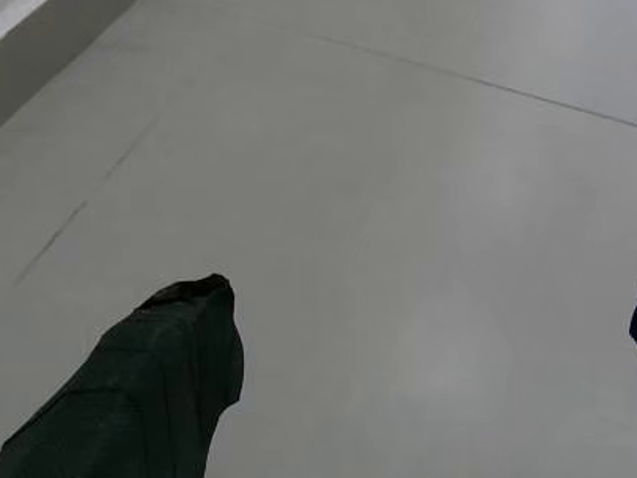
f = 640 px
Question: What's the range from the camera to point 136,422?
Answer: 0.071 m

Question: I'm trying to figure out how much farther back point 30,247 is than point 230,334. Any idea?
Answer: 0.531 m

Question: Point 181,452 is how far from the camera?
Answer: 0.083 m

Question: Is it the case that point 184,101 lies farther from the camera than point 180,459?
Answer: Yes

